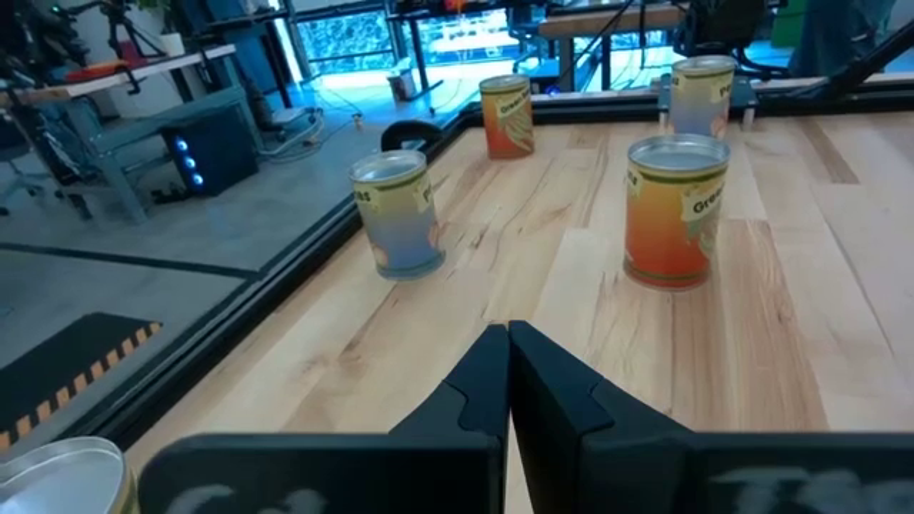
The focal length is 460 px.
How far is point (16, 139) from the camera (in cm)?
315.5
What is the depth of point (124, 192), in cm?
282.1
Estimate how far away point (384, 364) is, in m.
0.331
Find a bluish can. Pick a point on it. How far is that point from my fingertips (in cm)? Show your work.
Where the fingertips would meet: at (504, 342), depth ≈ 11.0 cm
Bluish can: at (394, 199), depth ≈ 37.9 cm
Forward = object depth - fingertip depth = 37.9 - 11.0 = 26.9 cm
Right of the fingertips ≈ -6.5 cm
Down from the fingertips ≈ -7.0 cm
Total distance = sqrt(forward^2 + right^2 + down^2) = sqrt(26.9^2 + (-6.5)^2 + (-7.0)^2) = 28.5 cm
